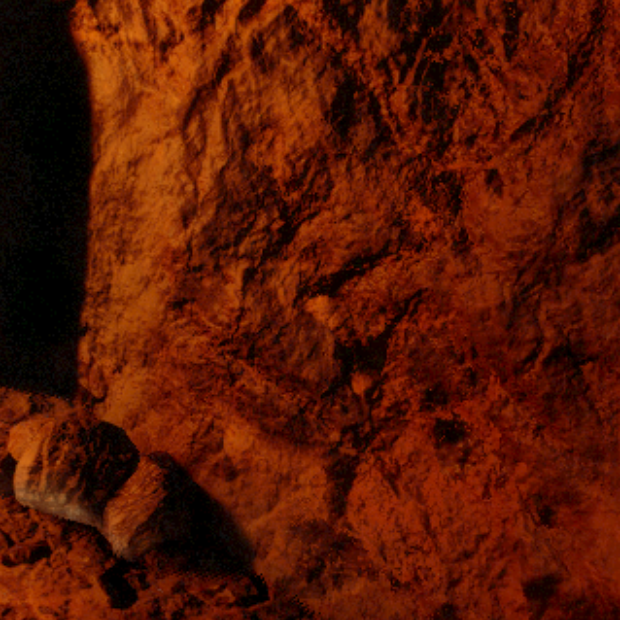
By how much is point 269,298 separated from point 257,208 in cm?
23

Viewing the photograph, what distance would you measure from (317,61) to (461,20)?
0.35 metres

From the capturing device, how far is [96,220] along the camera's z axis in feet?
6.35

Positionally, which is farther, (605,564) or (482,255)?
(482,255)

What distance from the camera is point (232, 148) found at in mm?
1623

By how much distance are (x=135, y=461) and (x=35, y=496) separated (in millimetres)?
252

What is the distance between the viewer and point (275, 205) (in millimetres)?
1593

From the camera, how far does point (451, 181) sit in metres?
1.44

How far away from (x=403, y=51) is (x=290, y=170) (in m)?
0.38

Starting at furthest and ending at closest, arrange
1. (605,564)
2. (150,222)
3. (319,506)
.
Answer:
(150,222) > (319,506) > (605,564)

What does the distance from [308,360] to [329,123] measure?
59cm

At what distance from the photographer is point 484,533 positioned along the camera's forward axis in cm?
139

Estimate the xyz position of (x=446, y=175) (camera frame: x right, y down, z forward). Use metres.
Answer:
(0.32, -0.31, 1.44)

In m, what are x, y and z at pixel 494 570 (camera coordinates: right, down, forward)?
(0.41, 0.57, 1.36)

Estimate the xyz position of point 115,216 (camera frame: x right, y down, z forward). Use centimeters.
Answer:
(-58, -28, 187)

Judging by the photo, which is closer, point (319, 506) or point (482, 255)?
point (482, 255)

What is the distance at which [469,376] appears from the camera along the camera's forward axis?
1.43 meters

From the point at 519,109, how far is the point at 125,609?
1416 millimetres

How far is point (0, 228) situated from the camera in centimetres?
204

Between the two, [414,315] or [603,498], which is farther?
[414,315]

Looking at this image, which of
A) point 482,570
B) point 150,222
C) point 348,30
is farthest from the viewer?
point 150,222

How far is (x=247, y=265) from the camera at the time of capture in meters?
1.64

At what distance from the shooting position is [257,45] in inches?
61.8
